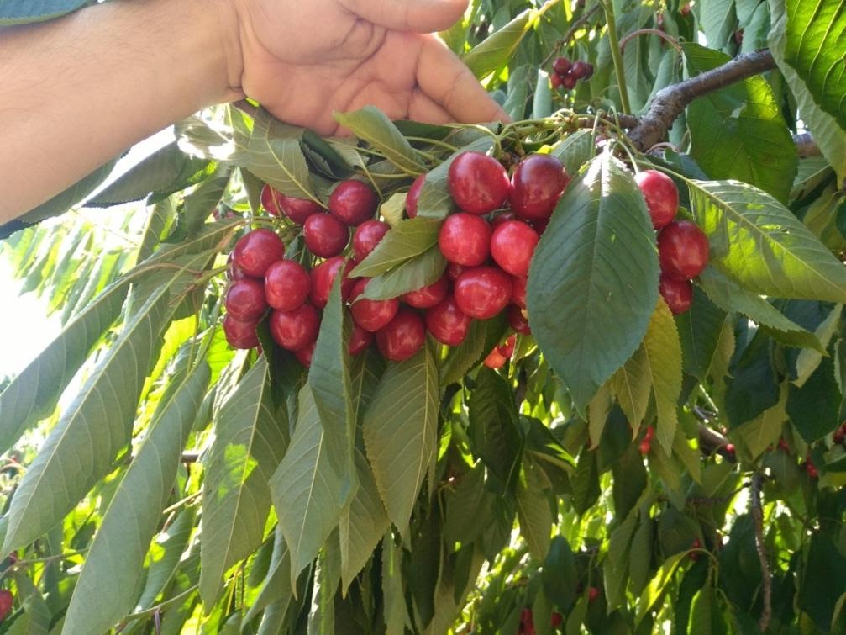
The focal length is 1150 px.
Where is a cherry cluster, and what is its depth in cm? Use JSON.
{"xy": [674, 241], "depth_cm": 44.3}
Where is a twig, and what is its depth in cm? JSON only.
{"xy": [691, 91], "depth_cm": 59.6}
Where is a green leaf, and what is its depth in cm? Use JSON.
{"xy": [594, 277], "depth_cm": 40.6}
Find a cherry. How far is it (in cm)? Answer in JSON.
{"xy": [537, 186], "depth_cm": 44.8}
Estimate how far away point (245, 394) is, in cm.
51.5
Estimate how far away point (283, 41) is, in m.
0.614
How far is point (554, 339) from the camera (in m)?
0.398
